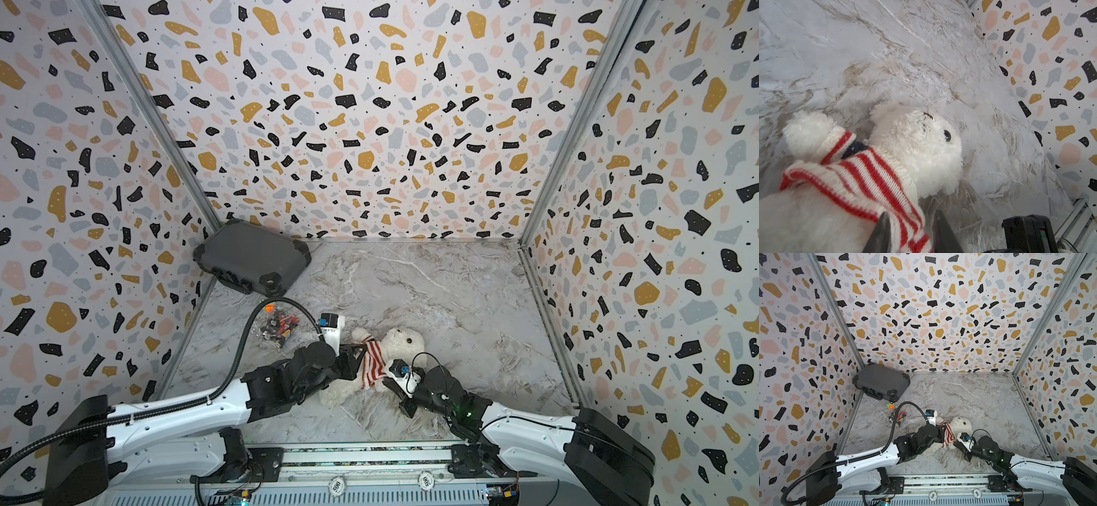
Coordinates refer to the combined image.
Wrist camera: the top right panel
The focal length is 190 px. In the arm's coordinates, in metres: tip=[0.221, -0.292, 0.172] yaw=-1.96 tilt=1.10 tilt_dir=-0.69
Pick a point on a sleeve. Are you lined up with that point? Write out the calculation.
Sleeve: pixel (835, 148)
Where the gripper would land if lowered straight down: (868, 230)
Offset right in the picture ≈ -0.027 m
Offset up in the picture ≈ 0.069 m
Picture right, in the arm's axes = (cos(yaw), sin(yaw)) = (cos(-1.96), sin(-1.96)) = (-0.379, -0.925)
Picture up, in the arm's axes = (-sin(yaw), cos(yaw)) = (0.925, -0.379)
Move = offset right * picture right + offset up * picture up = -0.027 * (-0.379, -0.925) + 0.069 * (0.925, -0.379) = (0.074, -0.001) m
New position = tip + move = (0.221, -0.292) + (0.074, -0.001) = (0.295, -0.293) m
Length of the move = sqrt(0.074^2 + (-0.001)^2) = 0.074 m
Lined up (within 0.02 m)? 0.074 >= 0.02, so no
